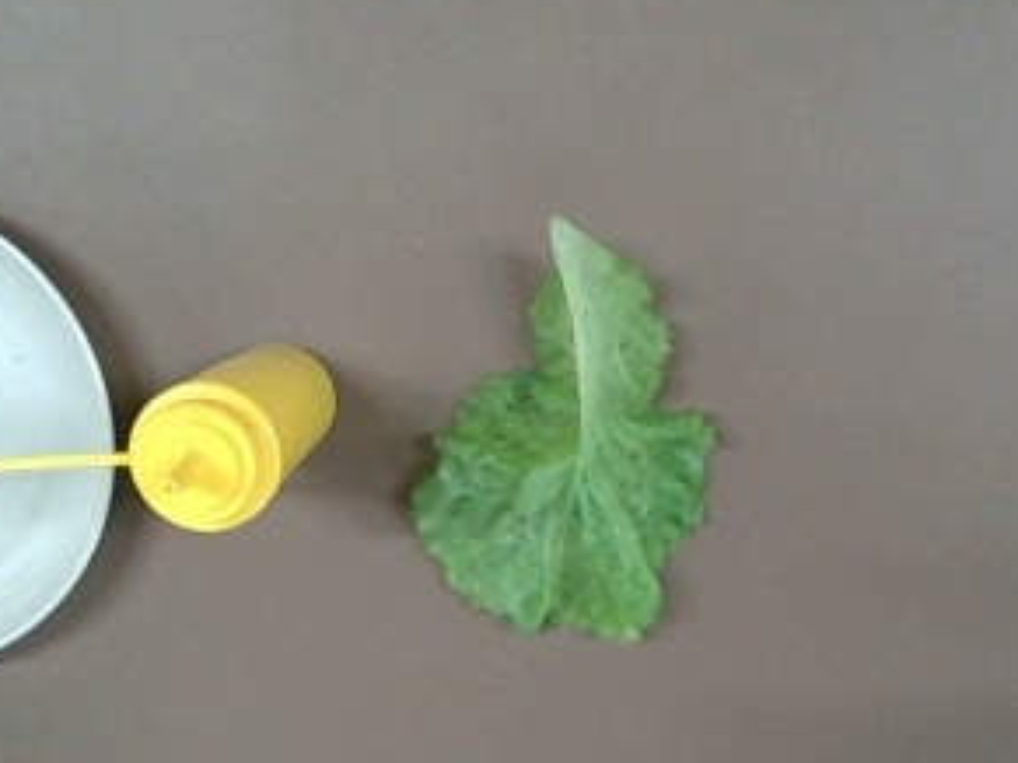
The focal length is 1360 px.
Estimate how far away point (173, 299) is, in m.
0.551
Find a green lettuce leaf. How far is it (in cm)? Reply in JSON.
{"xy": [554, 509], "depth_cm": 55.0}
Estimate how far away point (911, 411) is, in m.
0.556
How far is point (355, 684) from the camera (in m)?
0.585
